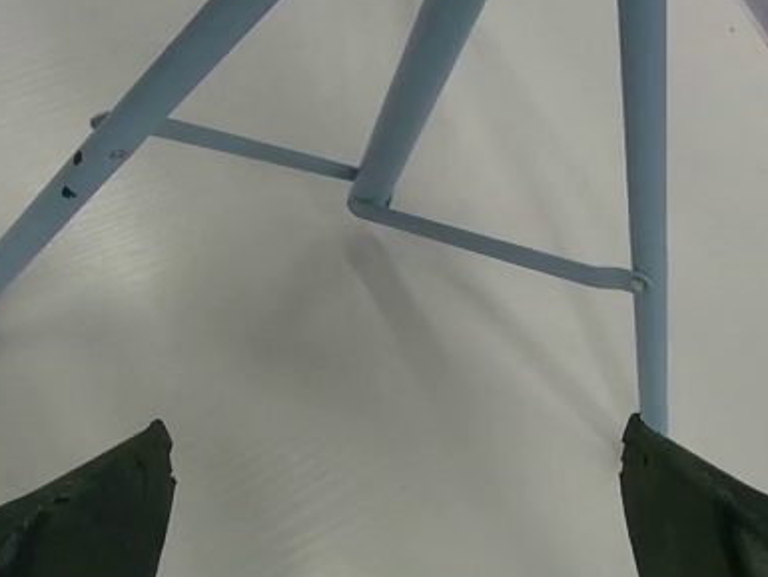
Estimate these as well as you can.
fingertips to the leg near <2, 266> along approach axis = 13.3 cm
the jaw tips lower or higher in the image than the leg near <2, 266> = lower
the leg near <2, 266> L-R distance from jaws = 15.4 cm left
